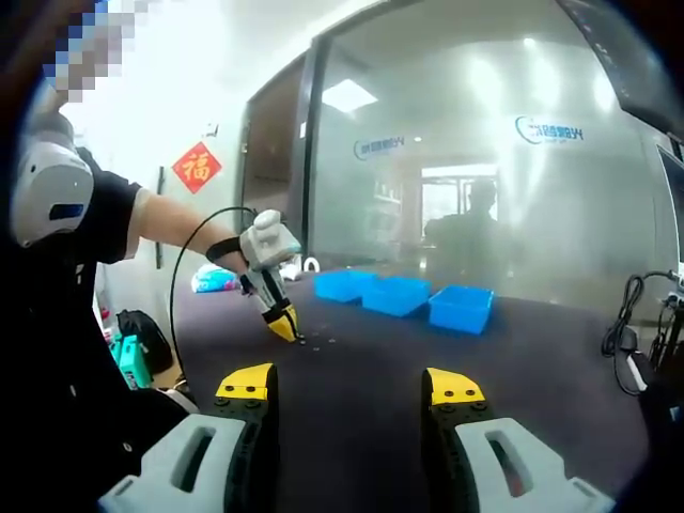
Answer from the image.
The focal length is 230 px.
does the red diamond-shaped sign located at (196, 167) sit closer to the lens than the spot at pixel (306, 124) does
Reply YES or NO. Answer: NO
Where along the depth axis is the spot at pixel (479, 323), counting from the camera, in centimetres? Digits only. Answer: 35.2
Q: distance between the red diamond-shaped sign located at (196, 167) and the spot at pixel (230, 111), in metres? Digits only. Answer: 0.597
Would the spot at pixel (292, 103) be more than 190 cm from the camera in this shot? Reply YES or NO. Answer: NO
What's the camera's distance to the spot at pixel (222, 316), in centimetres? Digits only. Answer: 41.5
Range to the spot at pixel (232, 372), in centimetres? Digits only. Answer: 23.5
